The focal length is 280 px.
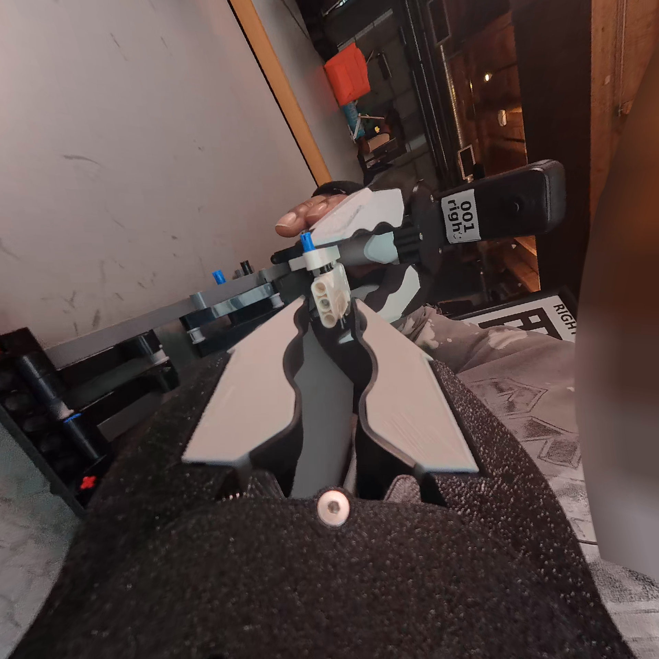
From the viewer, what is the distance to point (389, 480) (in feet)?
0.23

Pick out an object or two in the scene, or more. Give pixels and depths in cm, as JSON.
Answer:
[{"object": "small white connector block", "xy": [330, 298], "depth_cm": 13.3}, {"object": "blue pin", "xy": [305, 242], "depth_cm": 13.3}]

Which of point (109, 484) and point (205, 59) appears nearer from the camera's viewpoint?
point (109, 484)

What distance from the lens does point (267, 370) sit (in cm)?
8.9

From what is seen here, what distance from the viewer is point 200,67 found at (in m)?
0.28

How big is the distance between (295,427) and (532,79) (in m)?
4.33

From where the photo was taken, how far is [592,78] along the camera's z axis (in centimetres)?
268.4

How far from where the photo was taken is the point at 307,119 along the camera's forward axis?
53.5cm

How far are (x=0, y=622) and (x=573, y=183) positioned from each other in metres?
4.61

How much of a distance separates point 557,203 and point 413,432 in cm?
19.5

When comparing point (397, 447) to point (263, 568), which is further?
point (397, 447)

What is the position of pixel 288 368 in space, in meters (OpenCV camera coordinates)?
(-0.014, 0.013, 0.095)

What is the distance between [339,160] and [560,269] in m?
4.25

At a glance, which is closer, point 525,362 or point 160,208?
point 160,208

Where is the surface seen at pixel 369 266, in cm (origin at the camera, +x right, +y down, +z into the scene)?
(3.4, -5.4, 23.6)

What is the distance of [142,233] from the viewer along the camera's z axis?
0.16 m

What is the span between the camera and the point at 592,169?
3.07 metres

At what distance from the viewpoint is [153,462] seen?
63mm
